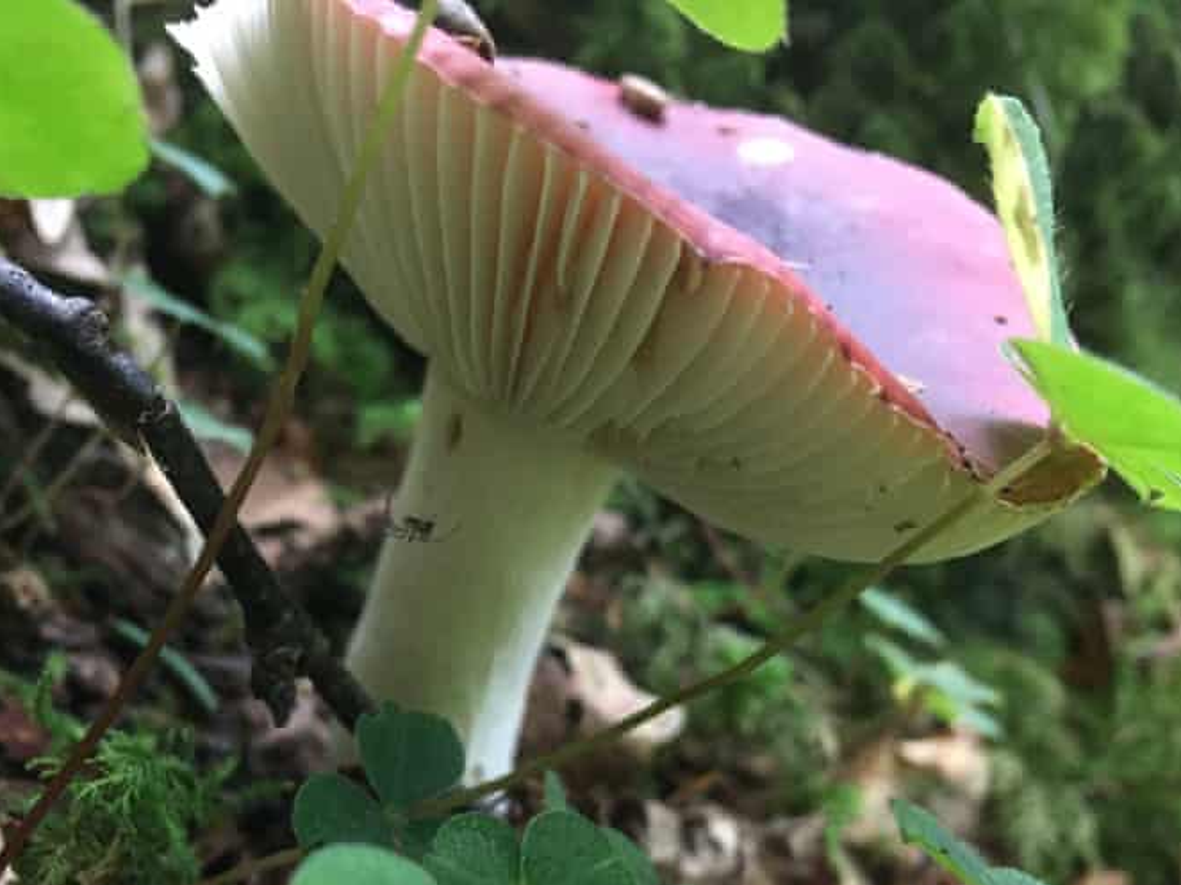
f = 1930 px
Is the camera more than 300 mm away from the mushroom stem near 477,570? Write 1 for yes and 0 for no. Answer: 0
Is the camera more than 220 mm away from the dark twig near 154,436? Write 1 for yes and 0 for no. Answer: 0
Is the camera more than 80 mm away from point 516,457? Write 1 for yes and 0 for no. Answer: 1
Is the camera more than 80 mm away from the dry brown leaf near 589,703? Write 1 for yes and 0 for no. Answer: 1
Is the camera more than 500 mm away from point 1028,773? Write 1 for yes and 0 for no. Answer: 0
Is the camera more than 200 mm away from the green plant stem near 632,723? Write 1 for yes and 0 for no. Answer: 0
